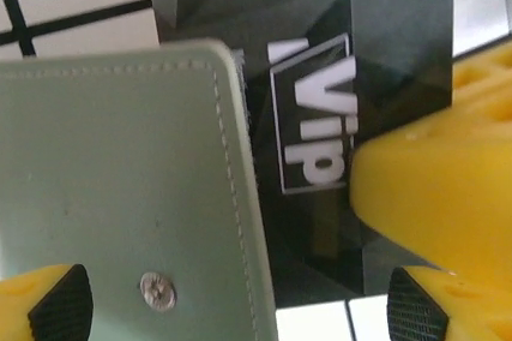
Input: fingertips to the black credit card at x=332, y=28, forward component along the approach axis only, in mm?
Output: About 15 mm.
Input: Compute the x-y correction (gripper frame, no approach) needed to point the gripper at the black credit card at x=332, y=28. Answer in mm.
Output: 16 mm to the right, then 48 mm up.
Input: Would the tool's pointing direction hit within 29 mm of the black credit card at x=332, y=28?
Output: No.
